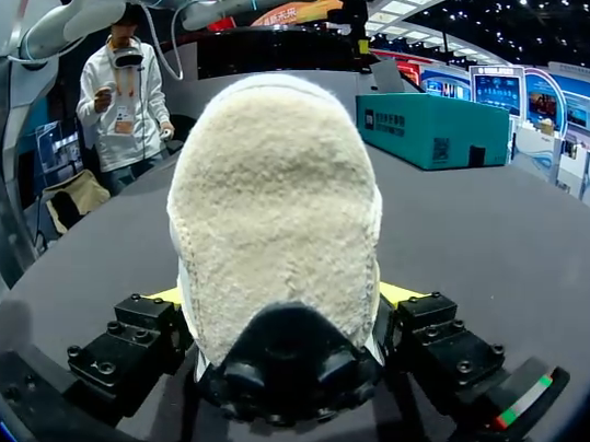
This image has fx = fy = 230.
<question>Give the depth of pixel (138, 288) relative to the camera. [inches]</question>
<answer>6.0 inches</answer>
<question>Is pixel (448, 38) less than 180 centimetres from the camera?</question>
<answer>no</answer>
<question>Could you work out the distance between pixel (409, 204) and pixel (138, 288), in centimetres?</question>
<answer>29.8 centimetres</answer>
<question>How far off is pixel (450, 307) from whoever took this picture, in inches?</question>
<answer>2.7 inches</answer>
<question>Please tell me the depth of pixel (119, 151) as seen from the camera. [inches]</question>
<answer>35.3 inches</answer>
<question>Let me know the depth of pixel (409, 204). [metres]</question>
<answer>0.260 metres</answer>
